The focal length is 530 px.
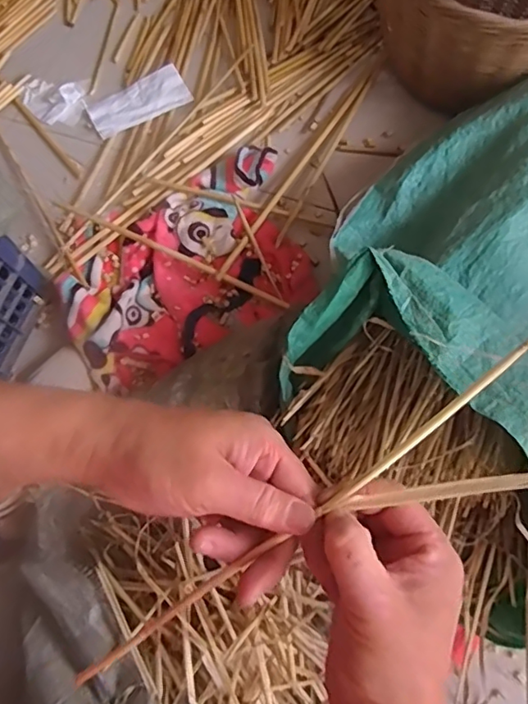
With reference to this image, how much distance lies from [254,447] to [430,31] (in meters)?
0.72

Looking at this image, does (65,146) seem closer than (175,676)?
No

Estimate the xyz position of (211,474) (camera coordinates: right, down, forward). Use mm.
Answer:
(-25, 58, 272)

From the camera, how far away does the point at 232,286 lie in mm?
795

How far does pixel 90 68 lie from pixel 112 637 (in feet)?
2.94

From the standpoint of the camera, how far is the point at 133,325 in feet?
2.54

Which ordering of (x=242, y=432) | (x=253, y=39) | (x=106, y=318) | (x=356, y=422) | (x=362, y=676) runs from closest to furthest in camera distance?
1. (x=362, y=676)
2. (x=242, y=432)
3. (x=356, y=422)
4. (x=106, y=318)
5. (x=253, y=39)

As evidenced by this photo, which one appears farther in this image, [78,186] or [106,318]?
[78,186]

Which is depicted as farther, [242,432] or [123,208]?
[123,208]

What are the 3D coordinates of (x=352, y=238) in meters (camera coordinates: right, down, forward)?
(0.119, -0.153, 0.692)

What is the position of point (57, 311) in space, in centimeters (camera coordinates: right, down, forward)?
(-30.6, -6.5, 81.5)

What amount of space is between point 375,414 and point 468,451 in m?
0.10

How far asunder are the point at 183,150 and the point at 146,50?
0.25 m

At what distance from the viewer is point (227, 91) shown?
915 millimetres

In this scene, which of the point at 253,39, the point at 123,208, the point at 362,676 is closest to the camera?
the point at 362,676

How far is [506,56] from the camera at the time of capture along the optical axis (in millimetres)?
739

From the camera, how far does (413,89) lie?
2.979 ft

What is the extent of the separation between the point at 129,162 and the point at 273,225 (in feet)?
0.90

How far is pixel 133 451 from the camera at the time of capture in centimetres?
28.0

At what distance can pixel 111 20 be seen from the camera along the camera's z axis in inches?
38.63

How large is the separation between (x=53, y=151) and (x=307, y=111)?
1.475ft

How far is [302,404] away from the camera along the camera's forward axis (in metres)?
0.62

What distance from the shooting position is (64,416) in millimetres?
289
